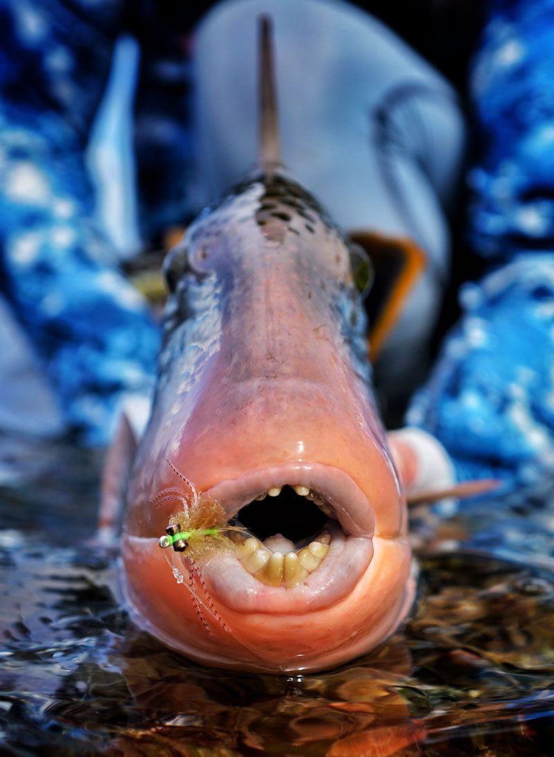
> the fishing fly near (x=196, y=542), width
2.6 cm.
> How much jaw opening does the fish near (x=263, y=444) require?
8.4 cm.
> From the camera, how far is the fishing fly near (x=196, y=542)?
32.2 cm.
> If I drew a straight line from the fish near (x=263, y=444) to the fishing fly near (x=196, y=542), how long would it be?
3.5 cm.
